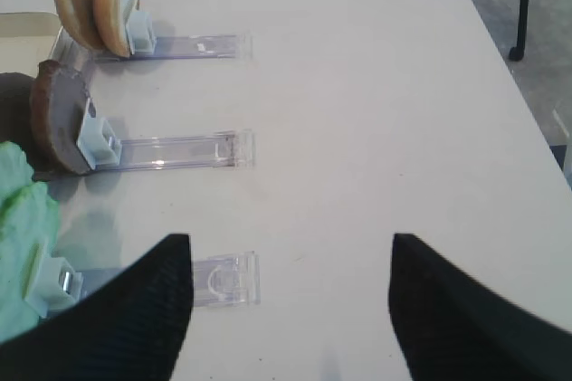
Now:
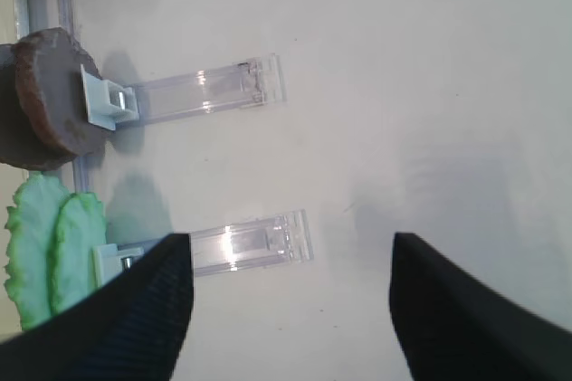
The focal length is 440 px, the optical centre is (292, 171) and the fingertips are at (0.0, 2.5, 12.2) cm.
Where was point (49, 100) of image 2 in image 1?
[54, 103]
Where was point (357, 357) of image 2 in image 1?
out of view
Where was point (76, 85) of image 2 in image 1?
[77, 114]
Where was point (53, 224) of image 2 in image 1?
[15, 191]
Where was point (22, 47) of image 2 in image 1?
[50, 61]
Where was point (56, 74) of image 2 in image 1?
[66, 95]
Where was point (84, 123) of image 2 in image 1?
[72, 143]
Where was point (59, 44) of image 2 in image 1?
[76, 80]
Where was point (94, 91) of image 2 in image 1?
[90, 125]
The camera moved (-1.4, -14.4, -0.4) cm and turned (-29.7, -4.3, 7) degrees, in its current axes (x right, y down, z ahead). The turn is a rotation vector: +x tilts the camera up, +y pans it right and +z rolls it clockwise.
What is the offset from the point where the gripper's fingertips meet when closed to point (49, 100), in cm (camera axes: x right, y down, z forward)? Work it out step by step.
In image 1: (54, 103)
Lens distortion: small
Corrected for the turn = (54, 103) rotated by (29.7, 4.3, -7) degrees = (24, -130)
Disparity in y = -130 − 100 = -230 px
Pixels from centre = -130 − 171 = -301 px
Depth = (focal length × move down − pixels from centre × move ahead) ÷ disparity = (440 × (-14.4) − (-301) × (-0.4)) ÷ (-230) = (-6336 − 120.4) ÷ (-230) = -6456.4 ÷ (-230) = 28.1 cm
Right of the camera ≈ -15.3 cm
Down from the camera ≈ -4.5 cm
Offset = (right, down, depth) − fingertips = (-15.3, -4.5, 28.1) − (0.0, 2.5, 12.2) = (-15.3, -7.0, 15.9) cm
Is that point where the fingertips would close? no
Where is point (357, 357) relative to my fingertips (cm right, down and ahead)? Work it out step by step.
In image 1: out of view, so can't triangulate
Depth by eye ≈ 32.7 cm
Right of the camera = (x − centre x) × depth ÷ focal length = (357 − 292) × 32.7 ÷ 440 = 4.8 cm
Down from the camera = (y − centre y) × depth ÷ focal length = (357 − 171) × 32.7 ÷ 440 = 13.8 cm
Offset = (right, down, depth) − fingertips = (4.8, 13.8, 32.7) − (0.0, 2.5, 12.2) = (4.8, 11.3, 20.5) cm
Is that point where the fingertips would close? no
